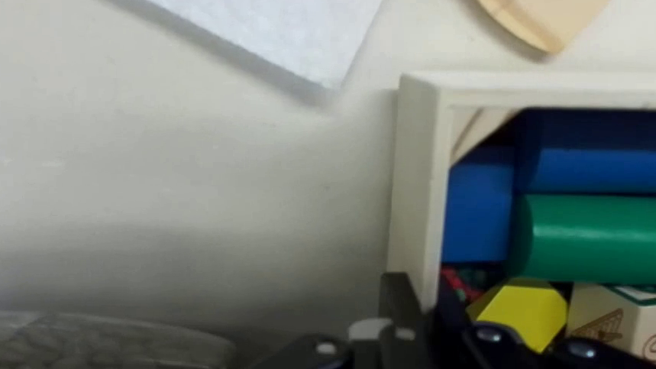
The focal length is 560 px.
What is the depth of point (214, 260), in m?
0.225
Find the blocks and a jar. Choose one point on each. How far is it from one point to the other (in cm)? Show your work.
Blocks: pixel (615, 237), depth ≈ 16.7 cm
Jar: pixel (24, 352), depth ≈ 15.8 cm
Gap across the image ≈ 17.4 cm
Depth gap = 16.7 - 15.8 = 0.9 cm
Total distance = sqrt(gap across the image^2 + depth gap^2) = sqrt(17.4^2 + 0.9^2) = 17.4 cm
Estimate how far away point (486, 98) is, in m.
0.136
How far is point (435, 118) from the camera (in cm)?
14.0
